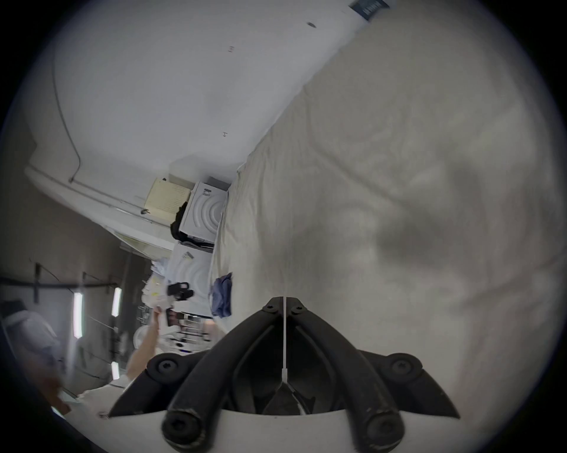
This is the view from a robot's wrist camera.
[request] How far back from the lens is the point at (294,194)?
[reply] 1.3 feet.
[request] farther from camera: the point at (207,202) or the point at (372,340)?
[reply] The point at (207,202).
[request] If I'm looking through this camera, how far away is the point at (180,268)?
[reply] 4.1 feet.
